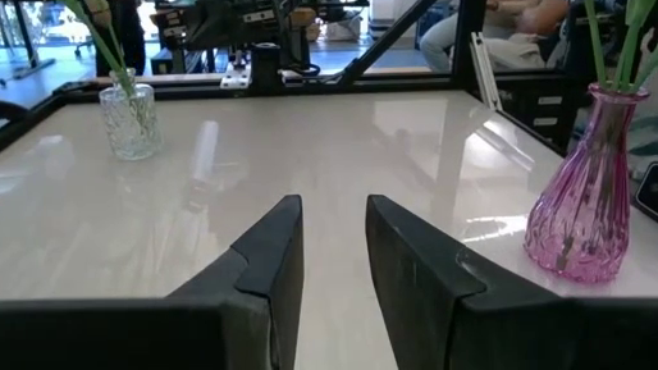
### Left or right: which way must the jaws travel to line up with the pink vase?
right

### Is the pink vase still farther away than 27 centimeters along the line the tool tip is pointing?
Nope

